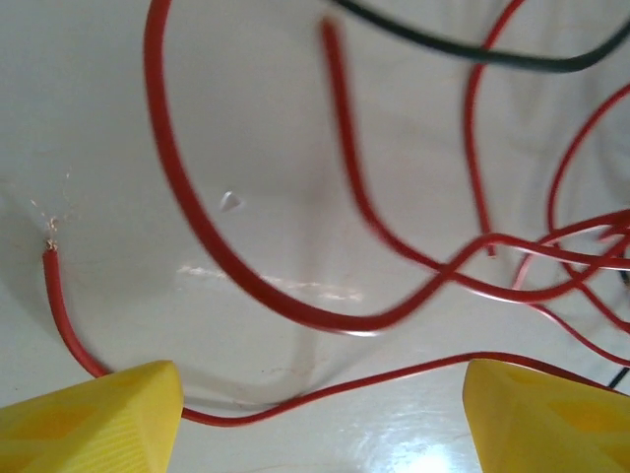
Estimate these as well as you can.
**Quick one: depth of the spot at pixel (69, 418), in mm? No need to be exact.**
approximately 73 millimeters

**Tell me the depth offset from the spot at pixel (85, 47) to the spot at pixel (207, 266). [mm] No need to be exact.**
approximately 30 millimeters

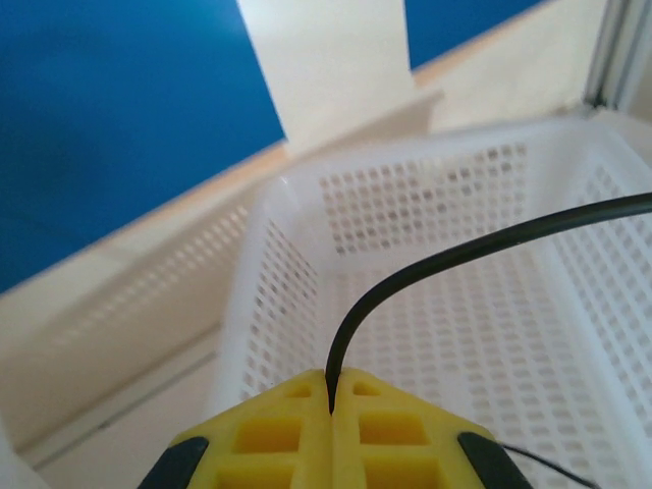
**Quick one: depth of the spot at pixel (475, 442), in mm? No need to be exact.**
approximately 61 millimeters

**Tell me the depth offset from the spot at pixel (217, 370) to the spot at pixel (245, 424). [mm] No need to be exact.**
approximately -154 millimeters

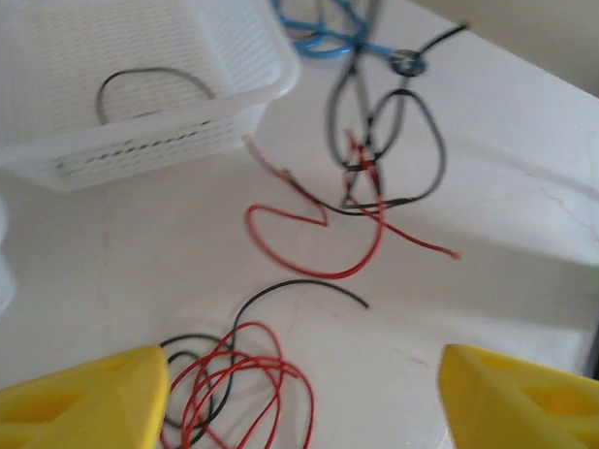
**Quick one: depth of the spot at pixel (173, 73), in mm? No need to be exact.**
approximately 419 millimeters

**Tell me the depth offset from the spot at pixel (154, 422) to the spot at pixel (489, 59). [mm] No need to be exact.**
approximately 409 millimeters

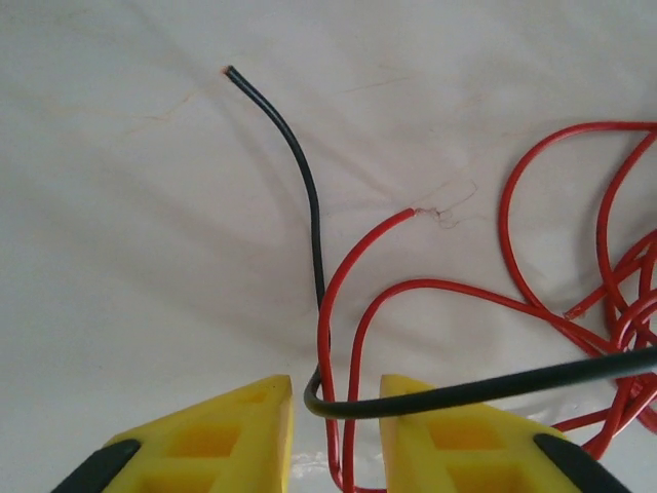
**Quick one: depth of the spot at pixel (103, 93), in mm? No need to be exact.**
approximately 148 millimeters

